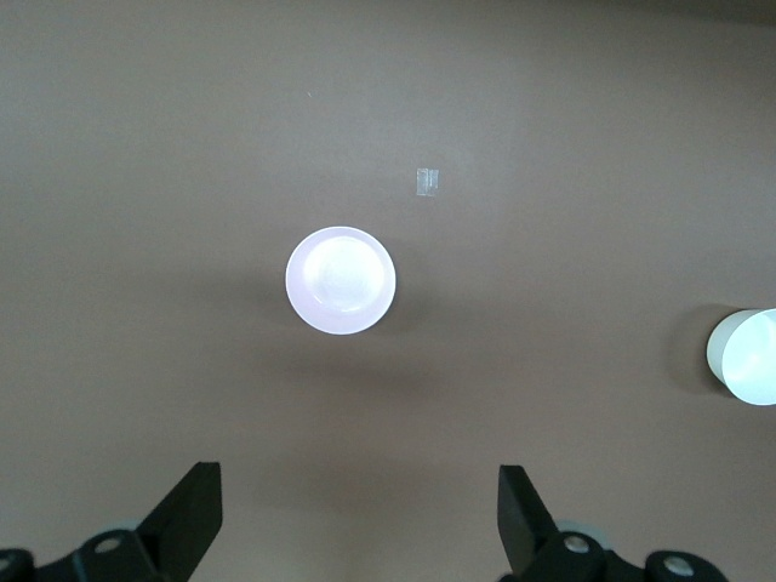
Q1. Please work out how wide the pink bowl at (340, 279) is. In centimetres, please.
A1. approx. 13.0 centimetres

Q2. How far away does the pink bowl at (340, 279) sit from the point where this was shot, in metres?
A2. approx. 0.570 metres

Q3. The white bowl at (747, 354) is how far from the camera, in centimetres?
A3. approx. 55.6 centimetres

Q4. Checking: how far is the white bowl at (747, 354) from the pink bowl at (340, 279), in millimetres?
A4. approx. 496 millimetres

